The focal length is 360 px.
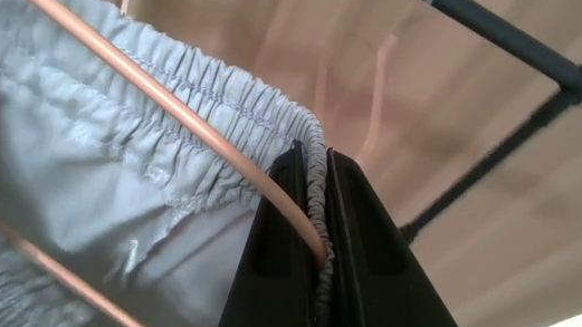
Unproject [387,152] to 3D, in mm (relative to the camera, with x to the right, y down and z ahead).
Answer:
(226, -26, 856)

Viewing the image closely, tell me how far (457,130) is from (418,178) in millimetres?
163

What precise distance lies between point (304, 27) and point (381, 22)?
13.8 centimetres

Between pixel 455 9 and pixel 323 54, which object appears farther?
pixel 323 54

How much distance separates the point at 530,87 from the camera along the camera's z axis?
707mm

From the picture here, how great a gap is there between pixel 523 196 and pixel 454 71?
0.35 meters

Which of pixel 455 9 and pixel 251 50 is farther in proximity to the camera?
pixel 251 50

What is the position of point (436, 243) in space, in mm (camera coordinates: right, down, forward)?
(396, 219, 980)

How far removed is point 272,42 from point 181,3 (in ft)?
0.59

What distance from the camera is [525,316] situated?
1023 millimetres

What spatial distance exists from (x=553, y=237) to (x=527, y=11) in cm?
53.1

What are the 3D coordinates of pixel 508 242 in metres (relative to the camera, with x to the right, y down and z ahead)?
(0.543, 0.198, 0.893)

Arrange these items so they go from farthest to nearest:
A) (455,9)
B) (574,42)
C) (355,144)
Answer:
(355,144), (574,42), (455,9)

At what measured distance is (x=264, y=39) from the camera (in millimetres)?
703

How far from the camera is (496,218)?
0.87 meters

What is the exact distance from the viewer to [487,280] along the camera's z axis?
0.99 meters

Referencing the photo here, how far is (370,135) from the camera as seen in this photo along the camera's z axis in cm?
83.0

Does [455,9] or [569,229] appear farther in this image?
[569,229]

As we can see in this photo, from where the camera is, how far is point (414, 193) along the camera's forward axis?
94.2cm

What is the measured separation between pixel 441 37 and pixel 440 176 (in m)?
0.36

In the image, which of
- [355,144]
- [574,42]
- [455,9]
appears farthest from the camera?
[355,144]

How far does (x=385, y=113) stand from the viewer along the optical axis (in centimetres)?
78.3

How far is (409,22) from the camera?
647 mm
